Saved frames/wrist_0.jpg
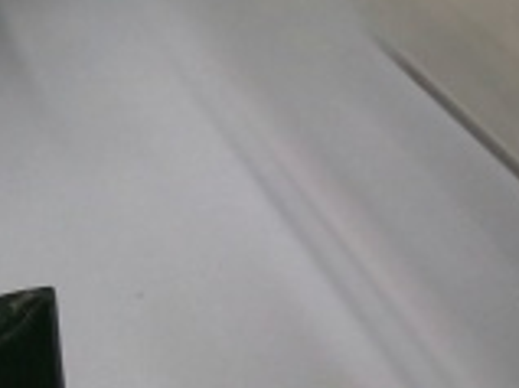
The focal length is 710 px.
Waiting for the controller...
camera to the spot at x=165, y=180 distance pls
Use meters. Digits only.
0.229
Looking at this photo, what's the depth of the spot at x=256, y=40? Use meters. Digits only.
0.263
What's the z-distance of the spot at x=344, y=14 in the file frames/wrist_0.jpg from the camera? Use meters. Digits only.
0.261
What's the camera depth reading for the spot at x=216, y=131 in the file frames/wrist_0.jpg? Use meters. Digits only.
0.238
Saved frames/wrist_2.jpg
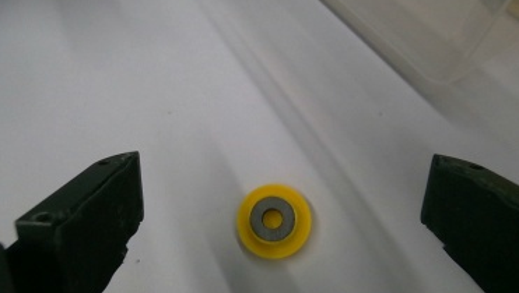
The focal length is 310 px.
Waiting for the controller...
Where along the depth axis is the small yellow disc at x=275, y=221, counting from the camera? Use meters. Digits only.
0.125
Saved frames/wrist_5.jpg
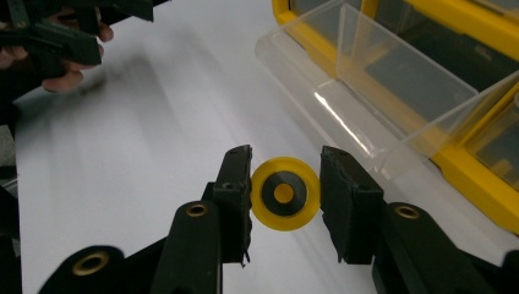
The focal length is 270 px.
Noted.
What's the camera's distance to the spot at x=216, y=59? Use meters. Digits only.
0.339
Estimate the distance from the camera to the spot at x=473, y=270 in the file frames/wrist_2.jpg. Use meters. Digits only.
0.074
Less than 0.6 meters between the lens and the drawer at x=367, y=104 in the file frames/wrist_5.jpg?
Yes
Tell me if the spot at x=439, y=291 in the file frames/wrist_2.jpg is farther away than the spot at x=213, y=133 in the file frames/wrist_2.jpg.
No
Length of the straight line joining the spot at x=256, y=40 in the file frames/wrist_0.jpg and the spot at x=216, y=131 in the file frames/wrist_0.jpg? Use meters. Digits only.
0.045
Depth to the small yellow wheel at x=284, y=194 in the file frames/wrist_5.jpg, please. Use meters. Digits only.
0.088
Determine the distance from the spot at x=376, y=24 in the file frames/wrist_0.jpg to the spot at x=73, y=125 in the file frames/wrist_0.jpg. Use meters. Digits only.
0.110
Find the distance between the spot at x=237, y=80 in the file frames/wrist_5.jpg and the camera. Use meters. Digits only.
0.315
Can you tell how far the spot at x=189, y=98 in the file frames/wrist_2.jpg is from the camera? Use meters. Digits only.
0.162
